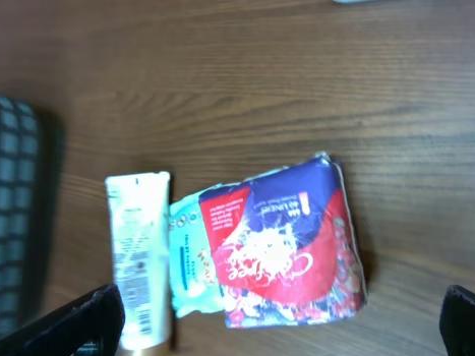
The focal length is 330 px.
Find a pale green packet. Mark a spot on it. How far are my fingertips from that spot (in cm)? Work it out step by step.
Where the fingertips would meet: pixel (279, 302), depth ~ 9.5 cm
Pale green packet: pixel (193, 279), depth ~ 32.2 cm
Ahead = object depth - fingertip depth = 32.2 - 9.5 = 22.7 cm
Right of the fingertips ~ -8.4 cm
Down from the fingertips ~ 6.1 cm
Total distance = sqrt(ahead**2 + right**2 + down**2) = sqrt(22.7**2 + (-8.4)**2 + 6.1**2) = 25.0 cm
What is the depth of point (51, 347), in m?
0.067
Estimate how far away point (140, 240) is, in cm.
35.7
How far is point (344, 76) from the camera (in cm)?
30.0
